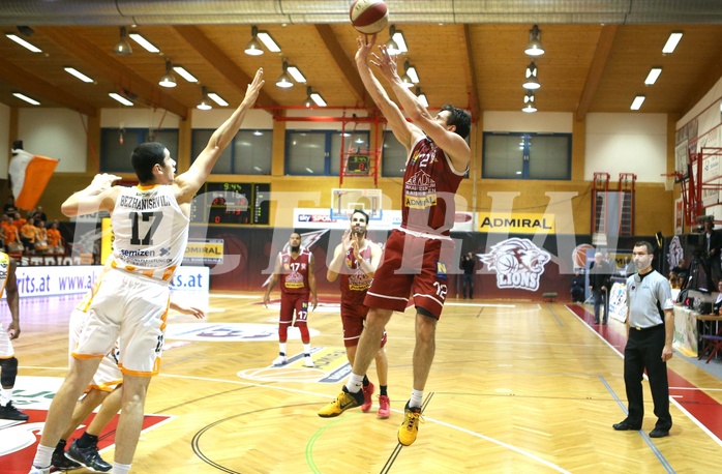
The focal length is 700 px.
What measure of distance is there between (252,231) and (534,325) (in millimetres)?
14110

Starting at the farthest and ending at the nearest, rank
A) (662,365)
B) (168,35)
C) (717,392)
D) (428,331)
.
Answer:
(168,35), (717,392), (662,365), (428,331)

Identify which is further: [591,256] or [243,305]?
[591,256]

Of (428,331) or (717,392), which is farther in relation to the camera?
(717,392)

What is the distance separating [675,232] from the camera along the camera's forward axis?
25.7 meters

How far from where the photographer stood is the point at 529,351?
13.0 m

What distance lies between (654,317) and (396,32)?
1399 centimetres

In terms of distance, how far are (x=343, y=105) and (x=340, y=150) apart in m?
1.82

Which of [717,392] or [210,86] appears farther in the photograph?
[210,86]

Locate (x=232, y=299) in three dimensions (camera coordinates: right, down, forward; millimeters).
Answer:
(-4408, 2142, 23891)

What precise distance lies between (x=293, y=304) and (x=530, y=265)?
1812 cm

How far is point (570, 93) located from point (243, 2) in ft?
47.3

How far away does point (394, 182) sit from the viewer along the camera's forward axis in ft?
91.5

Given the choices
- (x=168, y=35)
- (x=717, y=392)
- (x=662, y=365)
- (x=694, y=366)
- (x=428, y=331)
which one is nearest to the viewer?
(x=428, y=331)

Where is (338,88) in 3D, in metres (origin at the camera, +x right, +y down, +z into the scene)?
(-0.84, -5.59, 26.28)

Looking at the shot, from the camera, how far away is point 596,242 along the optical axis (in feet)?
86.4

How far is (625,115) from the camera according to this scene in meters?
27.1

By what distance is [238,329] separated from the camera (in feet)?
49.0

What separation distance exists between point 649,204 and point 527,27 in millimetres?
10529

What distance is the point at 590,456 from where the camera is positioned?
20.0 ft

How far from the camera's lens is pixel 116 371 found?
17.9 feet

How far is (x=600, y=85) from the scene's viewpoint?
2406cm

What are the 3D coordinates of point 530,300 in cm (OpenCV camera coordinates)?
(653, 246, 2697)
